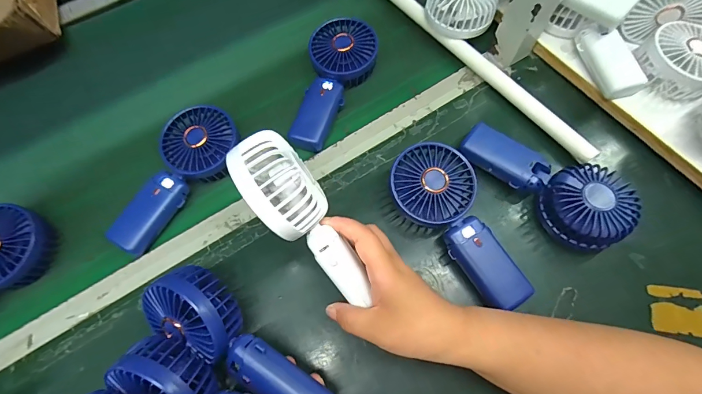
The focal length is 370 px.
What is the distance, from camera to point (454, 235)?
14.92 inches

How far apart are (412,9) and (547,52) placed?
18.6 cm

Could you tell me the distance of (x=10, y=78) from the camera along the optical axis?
504mm

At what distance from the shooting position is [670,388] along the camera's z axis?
282mm

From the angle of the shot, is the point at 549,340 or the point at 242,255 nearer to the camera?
the point at 549,340

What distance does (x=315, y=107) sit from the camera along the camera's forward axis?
1.465 feet

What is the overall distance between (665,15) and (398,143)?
33.5 centimetres

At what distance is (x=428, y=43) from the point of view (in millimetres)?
525

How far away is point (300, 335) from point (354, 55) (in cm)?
33.3

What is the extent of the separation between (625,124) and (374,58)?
308 millimetres

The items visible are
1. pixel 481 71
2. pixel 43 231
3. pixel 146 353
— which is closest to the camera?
pixel 146 353

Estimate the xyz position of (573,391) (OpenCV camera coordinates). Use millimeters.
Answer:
(171, 149, 294)

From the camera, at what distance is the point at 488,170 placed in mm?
417

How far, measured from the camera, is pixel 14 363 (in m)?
0.351

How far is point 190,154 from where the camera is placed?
41.3 centimetres

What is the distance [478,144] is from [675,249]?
0.759ft

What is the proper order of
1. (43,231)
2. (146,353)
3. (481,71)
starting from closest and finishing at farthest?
(146,353) → (43,231) → (481,71)

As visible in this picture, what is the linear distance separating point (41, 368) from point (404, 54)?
545 mm

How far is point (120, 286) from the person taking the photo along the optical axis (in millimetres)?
386

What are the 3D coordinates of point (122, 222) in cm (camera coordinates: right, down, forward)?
(-24.8, 2.7, 39.5)

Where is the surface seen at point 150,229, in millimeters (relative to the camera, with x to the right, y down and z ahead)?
(-216, 35, 394)

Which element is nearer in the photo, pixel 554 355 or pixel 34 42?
pixel 554 355

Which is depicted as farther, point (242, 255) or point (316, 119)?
point (316, 119)
